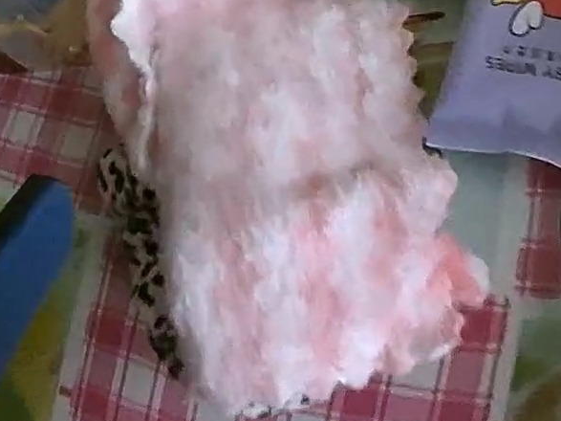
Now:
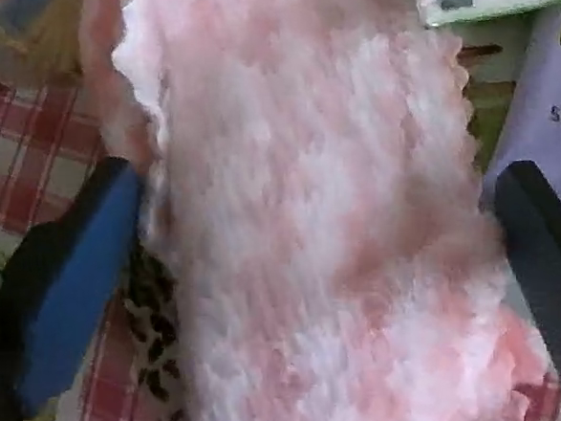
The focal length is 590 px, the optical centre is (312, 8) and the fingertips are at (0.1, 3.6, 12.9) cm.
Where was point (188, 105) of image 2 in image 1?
[174, 62]
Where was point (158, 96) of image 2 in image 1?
[148, 56]
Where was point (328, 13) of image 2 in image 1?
out of view
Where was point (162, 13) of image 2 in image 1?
out of view
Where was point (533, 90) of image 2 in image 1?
[469, 43]
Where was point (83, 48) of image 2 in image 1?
[90, 25]
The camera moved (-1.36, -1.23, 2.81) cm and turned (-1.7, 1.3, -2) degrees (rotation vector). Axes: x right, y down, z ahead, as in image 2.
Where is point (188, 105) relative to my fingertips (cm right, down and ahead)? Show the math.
Same point in image 1: (174, 62)
Lens distortion: small
Without the rotation = (174, 62) rotated by (1.7, -1.3, 2) degrees = (159, 40)
Disparity in y = 40 − 105 = -65 px
Pixels from centre = 40 − 8 = 32 px
Depth = (focal length × move down − pixels from centre × move ahead) ÷ disparity = (590 × (-1.23) − 32 × 2.81) ÷ (-65) = (-725.7 − 89.92) ÷ (-65) = -815.62 ÷ (-65) = 12.5 cm
Right of the camera = (x − centre x) × depth ÷ focal length = (188 − 312) × 12.5 ÷ 590 = -2.6 cm
Down from the camera = (y − centre y) × depth ÷ focal length = (105 − 8) × 12.5 ÷ 590 = 2.1 cm
Offset = (right, down, depth) − fingertips = (-2.6, 2.1, 12.5) − (0.1, 3.6, 12.9) = (-2.7, -1.5, -0.4) cm
Would the fingertips close on that exact spot? maybe
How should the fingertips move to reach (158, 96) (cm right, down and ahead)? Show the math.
Same point in image 1: (148, 56)
Lens distortion: small
Without the rotation = (148, 56) rotated by (1.7, -1.3, 2) degrees = (133, 33)
Disparity in y = 33 − 96 = -63 px
Pixels from centre = 33 − 8 = 25 px
Depth = (focal length × move down − pixels from centre × move ahead) ÷ disparity = (590 × (-1.23) − 25 × 2.81) ÷ (-63) = (-725.7 − 70.25) ÷ (-63) = -795.95 ÷ (-63) = 12.6 cm
Right of the camera = (x − centre x) × depth ÷ focal length = (158 − 312) × 12.6 ÷ 590 = -3.3 cm
Down from the camera = (y − centre y) × depth ÷ focal length = (96 − 8) × 12.6 ÷ 590 = 1.9 cm
Offset = (right, down, depth) − fingertips = (-3.3, 1.9, 12.6) − (0.1, 3.6, 12.9) = (-3.4, -1.7, -0.3) cm
Would the fingertips close on that exact spot? maybe
